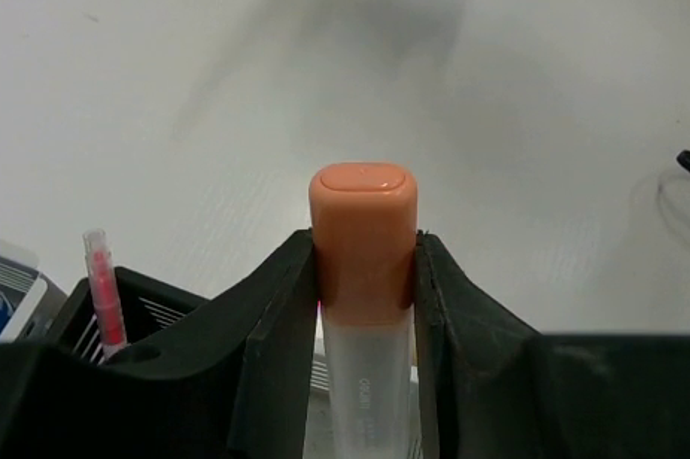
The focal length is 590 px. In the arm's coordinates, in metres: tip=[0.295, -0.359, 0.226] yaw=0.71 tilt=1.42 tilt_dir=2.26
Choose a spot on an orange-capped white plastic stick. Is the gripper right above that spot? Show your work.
Orange-capped white plastic stick: pixel (362, 213)
Where the gripper would land: (362, 249)
Error right in the image ≈ -0.002 m
Error up in the image ≈ -0.004 m
Image right, in the arm's axes = (cos(yaw), sin(yaw)) = (cos(0.71), sin(0.71)) = (0.758, 0.652)
Image up, in the arm's axes = (-sin(yaw), cos(yaw)) = (-0.652, 0.758)
Move = error right × image right + error up × image up = -0.002 × (0.758, 0.652) + (-0.004) × (-0.652, 0.758) = (0.001, -0.004) m
Target = tip + move = (0.295, -0.359) + (0.001, -0.004) = (0.296, -0.363) m
Distance to move = √(0.001² + (-0.004)²) = 0.004 m
Lined up (within 0.02 m)? 0.004 < 0.02, so yes
